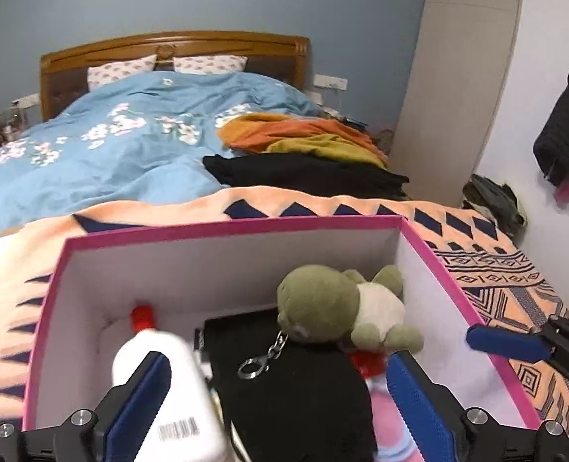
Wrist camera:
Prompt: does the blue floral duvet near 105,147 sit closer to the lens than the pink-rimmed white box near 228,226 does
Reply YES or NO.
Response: NO

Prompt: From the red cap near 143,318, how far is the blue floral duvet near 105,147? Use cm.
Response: 78.3

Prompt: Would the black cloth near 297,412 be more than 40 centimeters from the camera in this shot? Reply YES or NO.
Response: NO

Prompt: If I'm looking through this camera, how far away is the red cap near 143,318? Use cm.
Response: 23.5

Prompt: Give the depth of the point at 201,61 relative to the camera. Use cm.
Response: 153.9

